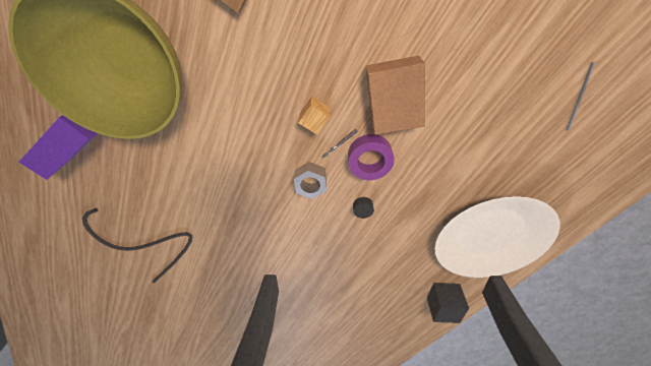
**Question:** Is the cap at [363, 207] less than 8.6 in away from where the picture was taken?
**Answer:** No.

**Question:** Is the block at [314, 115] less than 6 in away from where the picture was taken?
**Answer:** No.

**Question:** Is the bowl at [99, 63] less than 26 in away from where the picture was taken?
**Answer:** Yes.

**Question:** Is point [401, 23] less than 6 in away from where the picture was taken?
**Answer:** No.

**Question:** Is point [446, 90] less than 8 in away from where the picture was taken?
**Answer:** No.

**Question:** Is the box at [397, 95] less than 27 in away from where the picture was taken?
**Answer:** Yes.

